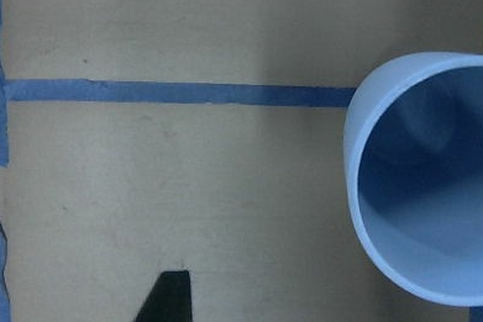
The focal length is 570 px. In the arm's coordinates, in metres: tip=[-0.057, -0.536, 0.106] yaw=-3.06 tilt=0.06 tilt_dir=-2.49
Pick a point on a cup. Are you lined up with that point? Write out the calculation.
Cup: at (471, 157)
Going straight down, the gripper lands at: (331, 176)
Error right in the image ≈ 0.063 m
Error up in the image ≈ 0.012 m
Image right, in the arm's axes = (cos(yaw), sin(yaw)) = (cos(-3.06), sin(-3.06)) = (-0.997, -0.082)
Image up, in the arm's axes = (-sin(yaw), cos(yaw)) = (0.082, -0.997)
Move = error right × image right + error up × image up = 0.063 × (-0.997, -0.082) + 0.012 × (0.082, -0.997) = (-0.062, -0.017) m
Goal = tip + move = (-0.057, -0.536) + (-0.062, -0.017) = (-0.119, -0.553) m
Distance to move = √((-0.062)² + (-0.017)²) = 0.064 m
Lined up (within 0.02 m)? 0.064 ≥ 0.02, so no
